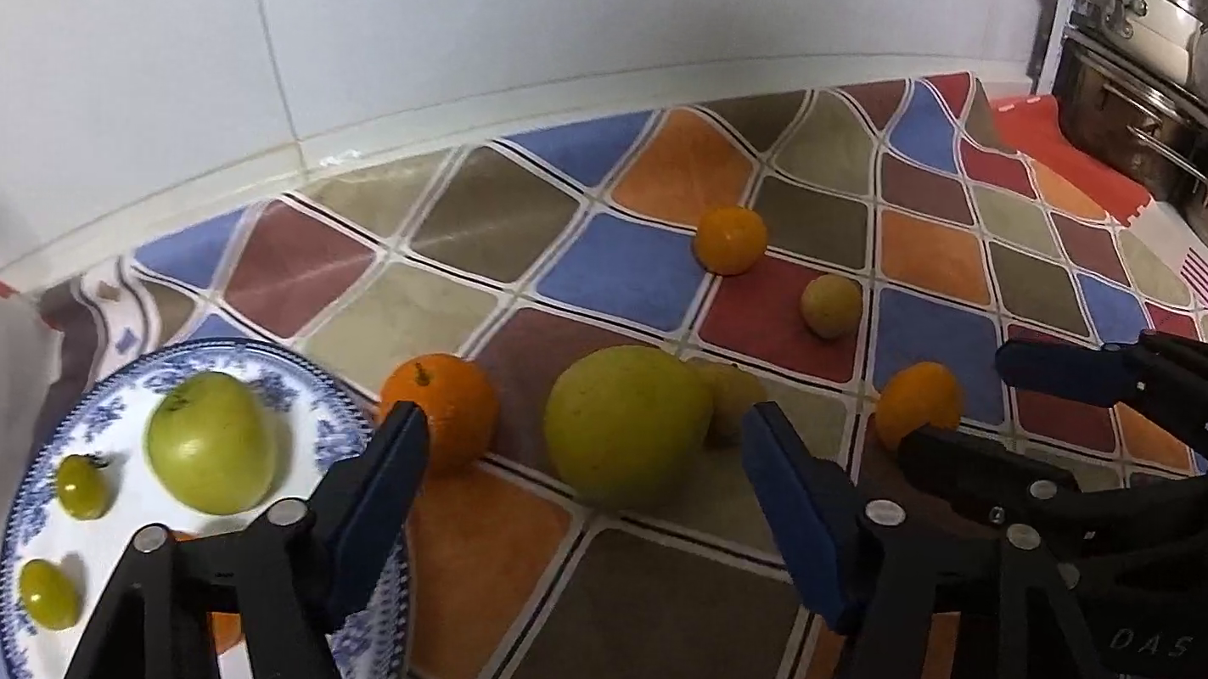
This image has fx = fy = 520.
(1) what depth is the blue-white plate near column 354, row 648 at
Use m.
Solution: 0.108
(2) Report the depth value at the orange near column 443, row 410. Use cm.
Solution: 15.2
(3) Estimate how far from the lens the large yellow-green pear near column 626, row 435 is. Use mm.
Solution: 132
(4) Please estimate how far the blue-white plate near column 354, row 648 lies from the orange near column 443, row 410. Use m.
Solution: 0.080
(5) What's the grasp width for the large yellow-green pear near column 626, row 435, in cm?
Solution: 4.5
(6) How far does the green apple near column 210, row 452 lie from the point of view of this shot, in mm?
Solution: 125
